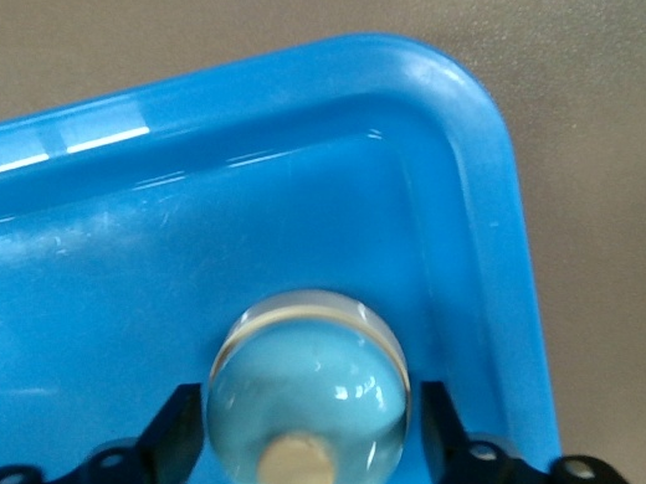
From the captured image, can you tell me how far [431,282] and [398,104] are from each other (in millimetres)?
60

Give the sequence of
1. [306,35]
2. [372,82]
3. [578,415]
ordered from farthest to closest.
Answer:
[578,415] > [306,35] > [372,82]

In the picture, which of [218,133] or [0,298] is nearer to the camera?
[218,133]

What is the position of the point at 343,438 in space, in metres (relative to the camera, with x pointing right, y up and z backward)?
(0.005, -0.051, -0.125)

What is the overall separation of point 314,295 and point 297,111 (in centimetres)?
6.0

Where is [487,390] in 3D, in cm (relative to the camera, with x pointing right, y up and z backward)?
(4.8, -4.3, -13.8)

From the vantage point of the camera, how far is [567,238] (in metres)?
0.151

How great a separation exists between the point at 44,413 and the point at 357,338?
0.399 ft

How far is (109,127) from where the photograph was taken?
0.380ft

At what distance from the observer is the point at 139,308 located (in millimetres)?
163

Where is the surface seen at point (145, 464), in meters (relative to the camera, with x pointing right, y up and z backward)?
(-0.043, -0.054, -0.119)

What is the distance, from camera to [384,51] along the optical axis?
110 mm

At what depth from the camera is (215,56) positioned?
14.6 centimetres

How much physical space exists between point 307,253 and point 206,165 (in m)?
0.041

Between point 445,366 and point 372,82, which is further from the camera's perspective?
point 445,366

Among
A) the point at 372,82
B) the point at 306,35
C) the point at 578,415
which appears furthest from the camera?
the point at 578,415

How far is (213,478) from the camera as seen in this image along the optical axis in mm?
177

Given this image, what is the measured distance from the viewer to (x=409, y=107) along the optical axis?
117mm

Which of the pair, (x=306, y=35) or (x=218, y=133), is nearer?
(x=218, y=133)

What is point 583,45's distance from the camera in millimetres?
137

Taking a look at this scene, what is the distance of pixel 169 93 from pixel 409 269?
87 millimetres

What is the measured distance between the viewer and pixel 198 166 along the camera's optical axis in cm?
14.8

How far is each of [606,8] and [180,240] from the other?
147 mm
